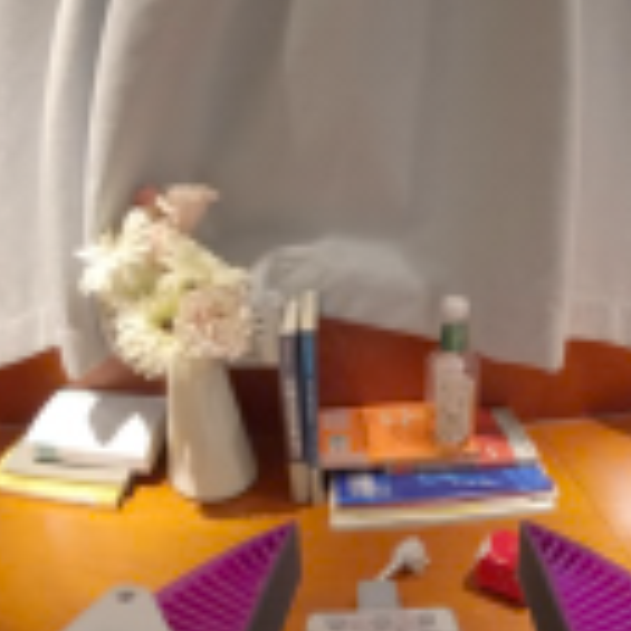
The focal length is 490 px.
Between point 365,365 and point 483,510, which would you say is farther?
point 365,365

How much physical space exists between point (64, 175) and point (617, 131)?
0.773 metres

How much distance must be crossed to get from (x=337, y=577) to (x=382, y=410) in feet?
0.972

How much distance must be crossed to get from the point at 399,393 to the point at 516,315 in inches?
9.36

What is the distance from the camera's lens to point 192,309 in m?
0.512

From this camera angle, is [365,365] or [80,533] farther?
[365,365]

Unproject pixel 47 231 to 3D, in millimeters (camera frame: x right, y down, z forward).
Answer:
(-348, -108, 549)

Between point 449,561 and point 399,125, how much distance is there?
56.7 cm

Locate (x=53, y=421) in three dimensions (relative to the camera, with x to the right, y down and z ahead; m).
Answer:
(-0.431, 0.160, 0.689)

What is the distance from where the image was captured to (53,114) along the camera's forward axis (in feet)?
1.644

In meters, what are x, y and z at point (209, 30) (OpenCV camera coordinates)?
(-0.163, -0.389, 0.579)

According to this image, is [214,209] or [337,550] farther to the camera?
[214,209]

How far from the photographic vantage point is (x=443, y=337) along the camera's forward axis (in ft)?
1.931

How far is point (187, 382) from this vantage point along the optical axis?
600 mm

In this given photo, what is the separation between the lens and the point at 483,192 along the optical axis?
1.992 ft

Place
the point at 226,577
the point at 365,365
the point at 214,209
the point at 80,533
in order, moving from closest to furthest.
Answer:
the point at 226,577 < the point at 80,533 < the point at 214,209 < the point at 365,365

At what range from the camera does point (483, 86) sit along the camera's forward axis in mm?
575

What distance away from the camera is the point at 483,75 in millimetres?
570

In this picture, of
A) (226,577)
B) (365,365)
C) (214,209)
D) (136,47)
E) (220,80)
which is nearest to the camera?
(226,577)

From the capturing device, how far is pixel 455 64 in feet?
1.956

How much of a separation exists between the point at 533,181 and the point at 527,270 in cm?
11.4

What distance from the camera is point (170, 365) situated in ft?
1.639

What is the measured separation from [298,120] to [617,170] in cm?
47.6
